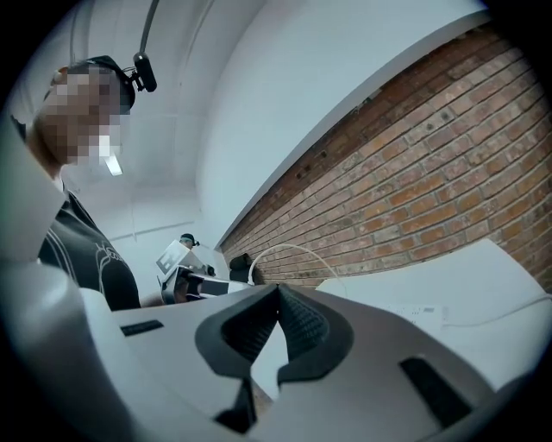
[INFO] closer to viewer the spot at pixel (252, 136) vs the spot at pixel (336, 262): the spot at pixel (336, 262)
[INFO] the spot at pixel (185, 255) depth estimate: 18.4 cm
[INFO] true distance the spot at pixel (185, 255) to the spot at pixel (224, 268): 257.2 cm
[INFO] the spot at pixel (194, 210) depth: 260.9 cm
[INFO] deeper object, the spot at pixel (228, 153) vs the spot at pixel (224, 268): the spot at pixel (224, 268)
